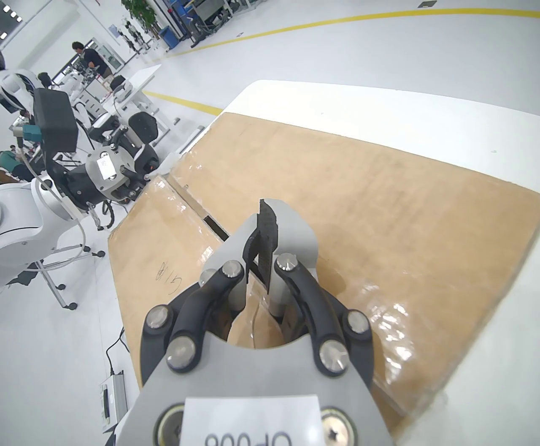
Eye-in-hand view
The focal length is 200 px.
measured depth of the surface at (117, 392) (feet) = 3.3
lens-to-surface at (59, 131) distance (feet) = 0.6
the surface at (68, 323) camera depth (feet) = 5.1
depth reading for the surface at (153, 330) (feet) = 0.2
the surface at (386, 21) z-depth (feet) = 5.0
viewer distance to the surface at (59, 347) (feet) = 4.8
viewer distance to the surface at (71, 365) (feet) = 4.3
